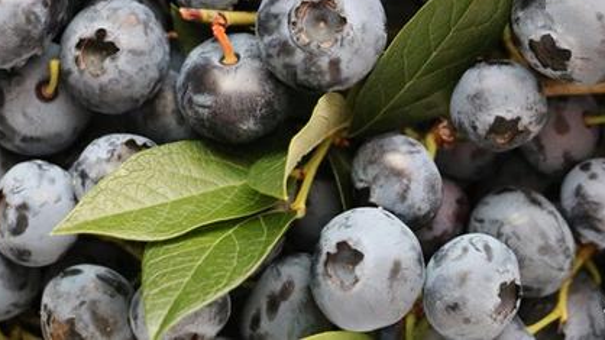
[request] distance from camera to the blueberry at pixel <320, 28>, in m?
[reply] approx. 0.247 m
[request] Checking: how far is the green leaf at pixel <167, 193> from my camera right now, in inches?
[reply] approx. 9.8 in
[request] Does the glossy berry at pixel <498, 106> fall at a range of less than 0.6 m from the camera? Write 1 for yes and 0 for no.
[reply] 1
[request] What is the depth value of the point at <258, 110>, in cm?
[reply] approx. 25.1 cm
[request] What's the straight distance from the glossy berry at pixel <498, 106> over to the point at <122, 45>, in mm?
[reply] approx. 51 mm
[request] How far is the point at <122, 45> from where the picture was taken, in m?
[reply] approx. 0.255 m
